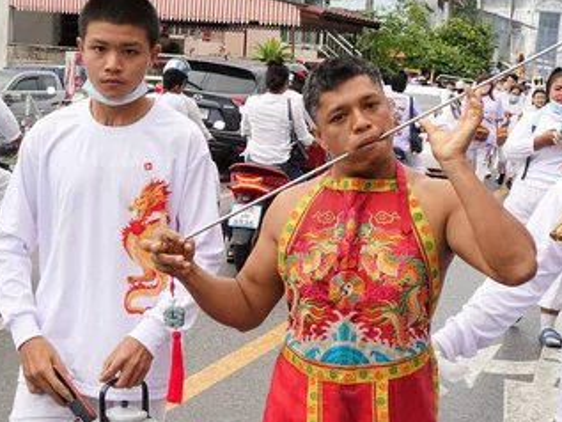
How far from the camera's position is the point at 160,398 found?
3.40 meters

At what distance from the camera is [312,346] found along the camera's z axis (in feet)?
9.05

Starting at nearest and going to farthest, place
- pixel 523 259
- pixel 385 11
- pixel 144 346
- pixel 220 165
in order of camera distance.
pixel 523 259, pixel 144 346, pixel 220 165, pixel 385 11

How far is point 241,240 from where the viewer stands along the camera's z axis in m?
9.83

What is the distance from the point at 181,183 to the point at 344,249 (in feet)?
2.72

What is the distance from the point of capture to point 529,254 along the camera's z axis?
264cm

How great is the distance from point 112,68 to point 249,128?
25.2 feet

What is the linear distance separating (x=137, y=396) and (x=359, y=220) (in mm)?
933

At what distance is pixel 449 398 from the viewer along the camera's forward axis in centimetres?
654

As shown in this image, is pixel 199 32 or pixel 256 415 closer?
pixel 256 415

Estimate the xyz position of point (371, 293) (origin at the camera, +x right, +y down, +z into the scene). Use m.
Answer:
(0.21, 0.20, 2.72)

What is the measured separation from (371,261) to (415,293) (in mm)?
131

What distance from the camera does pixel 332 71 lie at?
284 cm

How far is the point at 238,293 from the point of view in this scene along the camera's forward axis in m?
2.97

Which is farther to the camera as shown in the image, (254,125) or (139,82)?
(254,125)

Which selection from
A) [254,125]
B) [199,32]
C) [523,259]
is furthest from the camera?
[199,32]

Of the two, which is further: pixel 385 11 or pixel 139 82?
pixel 385 11

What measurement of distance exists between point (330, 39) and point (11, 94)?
86.0 feet

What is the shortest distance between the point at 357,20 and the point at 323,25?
2584 mm

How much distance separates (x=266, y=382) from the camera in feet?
22.2

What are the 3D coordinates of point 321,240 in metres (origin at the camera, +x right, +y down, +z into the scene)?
(0.10, 0.07, 2.79)

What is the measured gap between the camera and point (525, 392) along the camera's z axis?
6733mm

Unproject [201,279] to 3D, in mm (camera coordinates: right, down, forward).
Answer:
(-200, 172, 2908)
